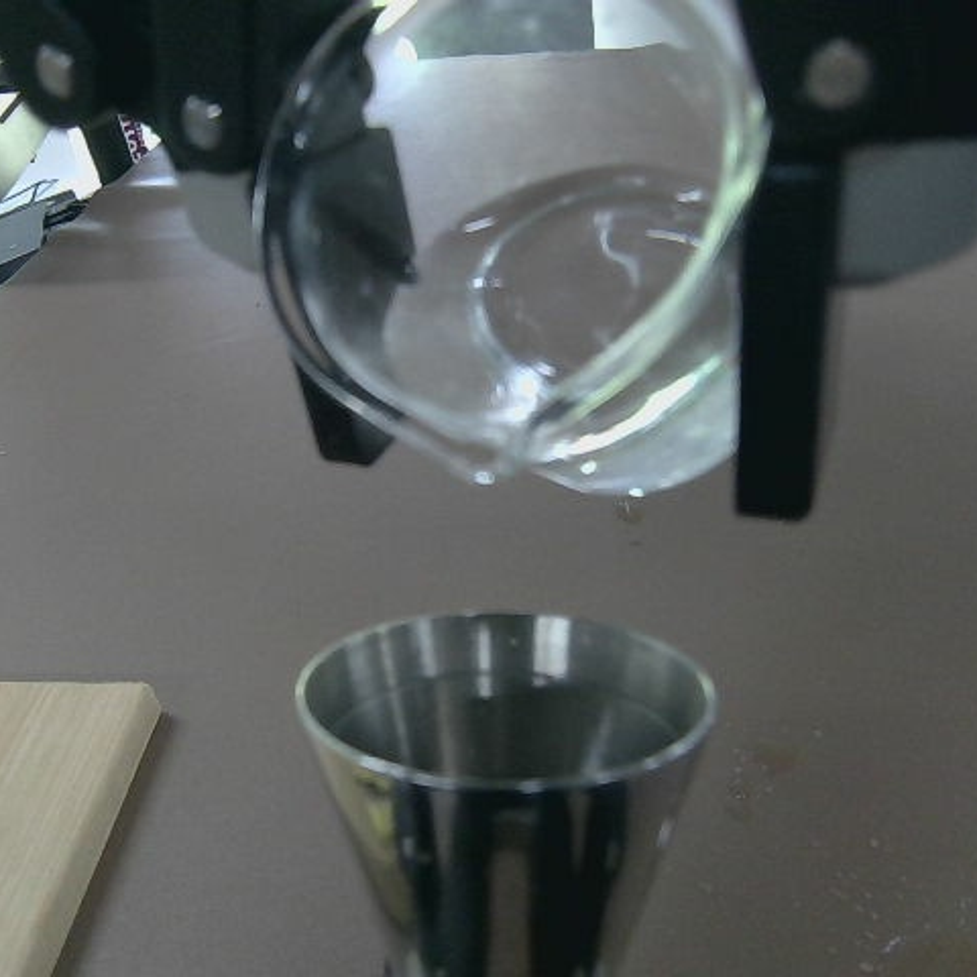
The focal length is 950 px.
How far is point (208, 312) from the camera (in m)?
0.66
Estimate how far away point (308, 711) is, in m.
0.11
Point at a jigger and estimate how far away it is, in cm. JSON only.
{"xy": [505, 754], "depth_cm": 12.9}
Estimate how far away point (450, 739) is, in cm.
12.8
